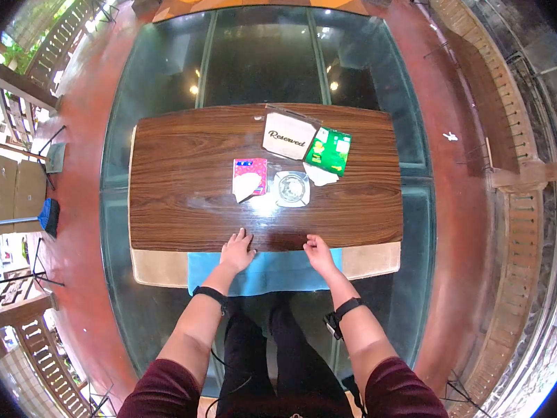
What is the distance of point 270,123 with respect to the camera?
534 mm

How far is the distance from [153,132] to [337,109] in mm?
662

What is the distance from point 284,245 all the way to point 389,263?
75.1cm

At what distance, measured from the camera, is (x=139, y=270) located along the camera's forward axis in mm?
1013

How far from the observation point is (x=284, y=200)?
658 millimetres

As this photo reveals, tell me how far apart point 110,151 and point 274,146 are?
113.0 centimetres

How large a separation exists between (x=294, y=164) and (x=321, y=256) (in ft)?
1.013

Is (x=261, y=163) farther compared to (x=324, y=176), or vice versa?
(x=324, y=176)

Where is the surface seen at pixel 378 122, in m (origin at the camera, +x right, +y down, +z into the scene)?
(0.356, -0.309, 0.660)

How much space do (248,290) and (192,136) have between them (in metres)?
0.722

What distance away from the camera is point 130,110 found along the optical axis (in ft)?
3.769

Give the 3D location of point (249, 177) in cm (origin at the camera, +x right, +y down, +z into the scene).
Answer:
(-8.2, -8.8, 59.2)

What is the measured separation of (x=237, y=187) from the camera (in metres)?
0.594

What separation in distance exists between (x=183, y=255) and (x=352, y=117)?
1.021m

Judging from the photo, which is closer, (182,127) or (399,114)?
(182,127)

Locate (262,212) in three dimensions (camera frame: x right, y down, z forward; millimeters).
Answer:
(-49, 11, 659)

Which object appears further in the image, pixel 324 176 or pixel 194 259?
pixel 194 259

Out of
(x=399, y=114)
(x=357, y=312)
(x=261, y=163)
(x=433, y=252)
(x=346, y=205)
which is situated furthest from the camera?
(x=399, y=114)

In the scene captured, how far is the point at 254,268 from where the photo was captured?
0.963 m

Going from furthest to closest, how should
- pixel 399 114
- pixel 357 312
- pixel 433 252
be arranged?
pixel 399 114 → pixel 433 252 → pixel 357 312

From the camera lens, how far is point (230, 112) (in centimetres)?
68.2

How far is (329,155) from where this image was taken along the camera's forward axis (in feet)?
2.195

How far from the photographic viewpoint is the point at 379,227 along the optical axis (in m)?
0.659
